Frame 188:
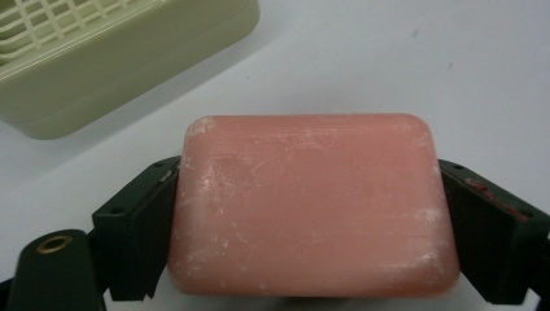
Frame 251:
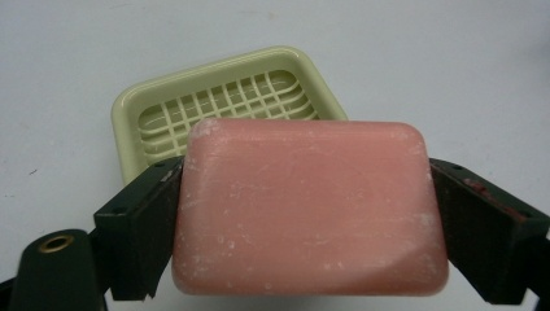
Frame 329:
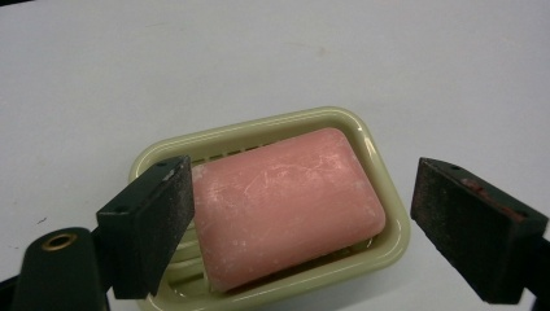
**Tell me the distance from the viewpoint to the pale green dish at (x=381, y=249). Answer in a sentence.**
The distance between the lens and the pale green dish at (x=381, y=249) is 12.3 centimeters.

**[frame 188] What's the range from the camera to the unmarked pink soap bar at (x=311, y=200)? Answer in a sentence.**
Relative to the camera, the unmarked pink soap bar at (x=311, y=200) sits at a depth of 7.0 centimeters.

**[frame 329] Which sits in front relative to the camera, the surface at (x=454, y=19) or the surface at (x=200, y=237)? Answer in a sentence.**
Between the surface at (x=454, y=19) and the surface at (x=200, y=237), the one more in the foreground is the surface at (x=200, y=237).

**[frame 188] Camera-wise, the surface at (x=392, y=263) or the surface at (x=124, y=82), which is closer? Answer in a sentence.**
For the surface at (x=392, y=263) versus the surface at (x=124, y=82), closer to the camera is the surface at (x=392, y=263).

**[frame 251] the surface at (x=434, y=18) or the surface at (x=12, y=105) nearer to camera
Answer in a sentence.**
Between the surface at (x=434, y=18) and the surface at (x=12, y=105), the one that comes first in depth is the surface at (x=12, y=105).

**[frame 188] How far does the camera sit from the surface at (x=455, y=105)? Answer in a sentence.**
The surface at (x=455, y=105) lies at roughly 11.7 centimeters from the camera.

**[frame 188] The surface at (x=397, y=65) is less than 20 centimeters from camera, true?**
yes

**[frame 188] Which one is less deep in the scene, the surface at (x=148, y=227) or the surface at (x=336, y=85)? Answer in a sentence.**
Comparing the surface at (x=148, y=227) and the surface at (x=336, y=85), the smaller distance from the camera belongs to the surface at (x=148, y=227).

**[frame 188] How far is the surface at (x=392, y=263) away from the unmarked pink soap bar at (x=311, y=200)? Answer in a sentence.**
From the surface at (x=392, y=263) to the unmarked pink soap bar at (x=311, y=200) it is 2.3 centimeters.

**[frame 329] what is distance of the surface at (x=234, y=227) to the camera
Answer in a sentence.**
The camera sees the surface at (x=234, y=227) at a depth of 11.2 centimeters.

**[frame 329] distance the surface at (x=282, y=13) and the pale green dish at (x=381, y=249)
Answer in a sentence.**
The pale green dish at (x=381, y=249) lies at a distance from the surface at (x=282, y=13) of about 19.9 centimeters.

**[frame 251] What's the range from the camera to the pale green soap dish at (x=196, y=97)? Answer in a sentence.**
Seen from the camera, the pale green soap dish at (x=196, y=97) lies at a depth of 17.9 centimeters.

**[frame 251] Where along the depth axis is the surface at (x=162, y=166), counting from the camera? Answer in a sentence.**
Seen from the camera, the surface at (x=162, y=166) lies at a depth of 8.5 centimeters.

